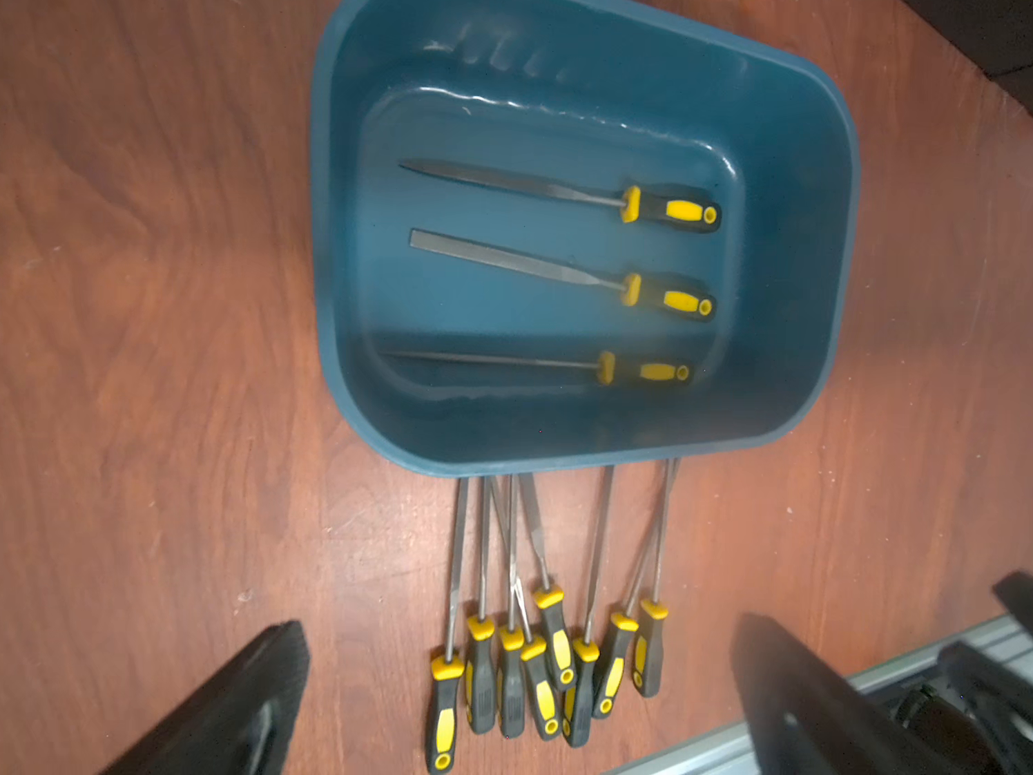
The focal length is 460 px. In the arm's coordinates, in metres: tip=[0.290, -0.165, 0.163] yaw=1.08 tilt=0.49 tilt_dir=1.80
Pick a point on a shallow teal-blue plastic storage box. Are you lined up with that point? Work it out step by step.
Shallow teal-blue plastic storage box: at (480, 62)
Where the gripper would land: (438, 477)
Gap right in the image: about 0.031 m
Gap up in the image: about 0.156 m
Image right, in the arm's axes = (cos(yaw), sin(yaw)) = (cos(1.08), sin(1.08)) = (0.471, 0.882)
Image up, in the arm's axes = (-sin(yaw), cos(yaw)) = (-0.882, 0.471)
Move = gap right * image right + gap up * image up = 0.031 * (0.471, 0.882) + 0.156 * (-0.882, 0.471) = (-0.123, 0.101) m
Goal = tip + move = (0.290, -0.165) + (-0.123, 0.101) = (0.167, -0.064) m
Distance to move = sqrt((-0.123)^2 + 0.101^2) = 0.159 m
Lined up (within 0.02 m)? 0.159 >= 0.02, so no
